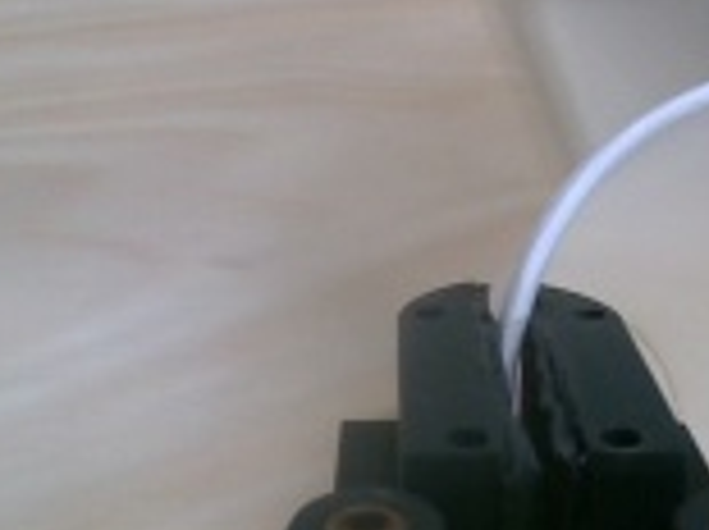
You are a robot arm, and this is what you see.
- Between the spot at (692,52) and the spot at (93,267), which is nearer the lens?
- the spot at (93,267)
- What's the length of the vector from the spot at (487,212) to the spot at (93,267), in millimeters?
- 98 mm
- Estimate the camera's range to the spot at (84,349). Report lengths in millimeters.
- 189 mm
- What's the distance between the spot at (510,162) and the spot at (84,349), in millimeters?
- 120 mm
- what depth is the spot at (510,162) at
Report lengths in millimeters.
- 255 mm
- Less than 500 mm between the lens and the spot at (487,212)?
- yes
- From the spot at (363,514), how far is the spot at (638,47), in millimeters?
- 232 mm
